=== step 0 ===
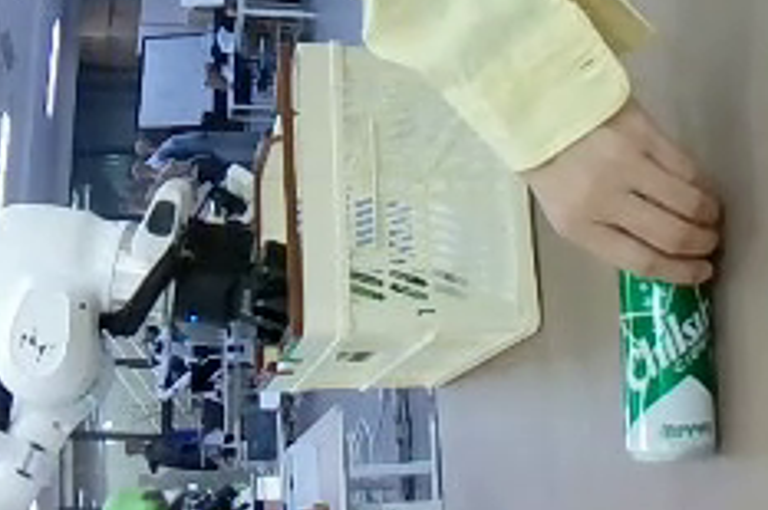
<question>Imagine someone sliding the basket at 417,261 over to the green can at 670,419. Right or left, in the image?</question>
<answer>right</answer>
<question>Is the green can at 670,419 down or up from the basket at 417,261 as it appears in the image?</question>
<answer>down</answer>
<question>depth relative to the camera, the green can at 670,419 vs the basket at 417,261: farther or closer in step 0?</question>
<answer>closer</answer>
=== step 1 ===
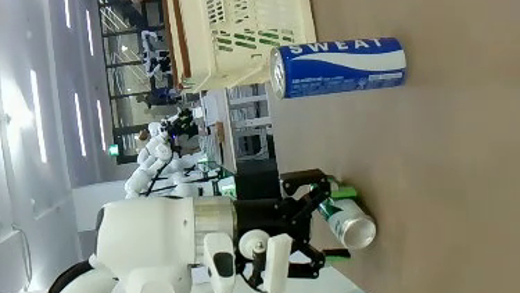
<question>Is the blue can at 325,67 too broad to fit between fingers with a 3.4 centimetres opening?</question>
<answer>yes</answer>
